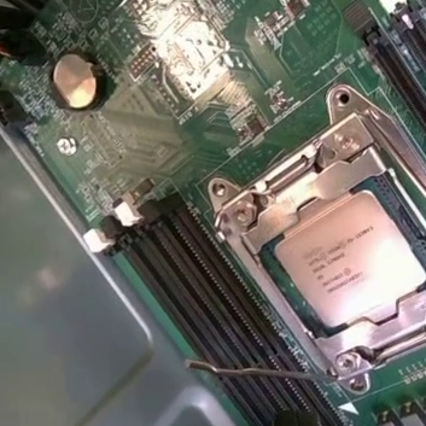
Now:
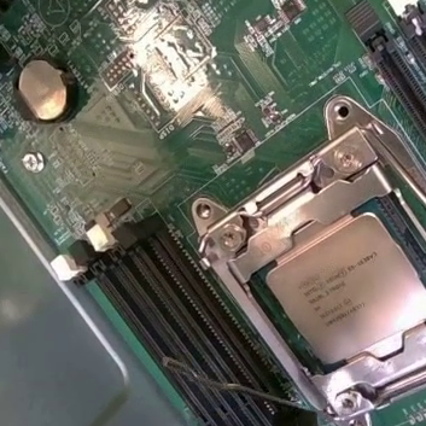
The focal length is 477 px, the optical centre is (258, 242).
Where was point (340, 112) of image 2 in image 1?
[341, 99]
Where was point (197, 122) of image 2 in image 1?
[212, 109]
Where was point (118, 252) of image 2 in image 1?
[143, 227]
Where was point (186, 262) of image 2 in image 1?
[203, 236]
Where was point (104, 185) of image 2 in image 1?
[129, 166]
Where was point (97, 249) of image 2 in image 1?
[124, 223]
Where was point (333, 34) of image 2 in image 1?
[334, 28]
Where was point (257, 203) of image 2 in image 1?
[266, 182]
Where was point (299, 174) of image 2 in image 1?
[303, 156]
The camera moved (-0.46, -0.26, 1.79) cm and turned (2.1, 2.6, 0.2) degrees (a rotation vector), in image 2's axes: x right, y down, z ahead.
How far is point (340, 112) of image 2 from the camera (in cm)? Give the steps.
Match in image 1: (341, 99)
Lens distortion: small
Corrected for the turn = (341, 99) rotated by (-2.1, -2.6, -0.2) degrees = (318, 119)
Shift in x = 318 - 340 = -22 px
Pixels from centre = 318 - 258 = 60 px
Depth = (focal length × move right - pixels from centre × move ahead) / shift = (477 × (-0.46) - 60 × 1.79) / (-22) = (-219.42 - 107.4) / (-22) = -326.82 / (-22) = 14.9 cm
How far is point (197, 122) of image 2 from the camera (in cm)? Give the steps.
Match in image 1: (212, 109)
Lens distortion: small
Corrected for the turn = (212, 109) rotated by (-2.1, -2.6, -0.2) degrees = (190, 127)
Shift in x = 190 - 197 = -7 px, too small to triangulate
Estimated depth ≈ 15.8 cm
